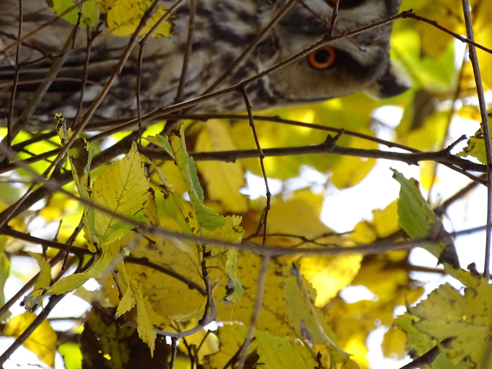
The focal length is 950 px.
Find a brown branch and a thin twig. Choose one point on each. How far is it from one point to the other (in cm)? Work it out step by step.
Brown branch: at (322, 150), depth ≈ 42.1 cm
Thin twig: at (261, 166), depth ≈ 42.0 cm
Offset in the image plane ≈ 2.8 cm
Depth offset = 42.1 - 42.0 = 0.1 cm
Distance = sqrt(offset in the image plane^2 + depth offset^2) = sqrt(2.8^2 + 0.1^2) = 2.8 cm
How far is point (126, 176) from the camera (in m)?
0.361
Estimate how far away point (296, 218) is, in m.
0.558
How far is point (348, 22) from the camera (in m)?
0.627
